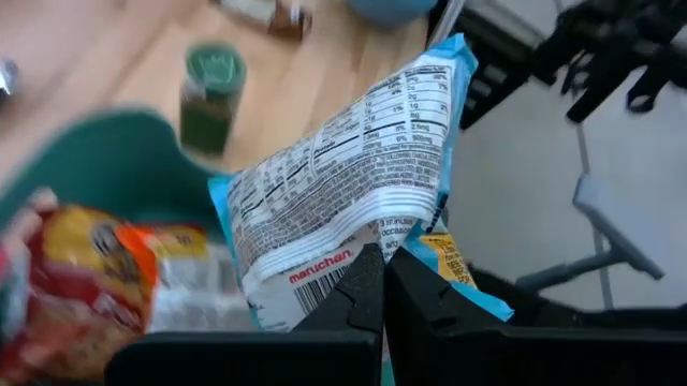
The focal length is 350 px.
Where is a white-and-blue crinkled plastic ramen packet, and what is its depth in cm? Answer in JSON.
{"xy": [349, 176], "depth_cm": 12.0}
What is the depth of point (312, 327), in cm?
5.9
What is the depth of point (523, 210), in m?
1.91
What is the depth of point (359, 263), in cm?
8.9
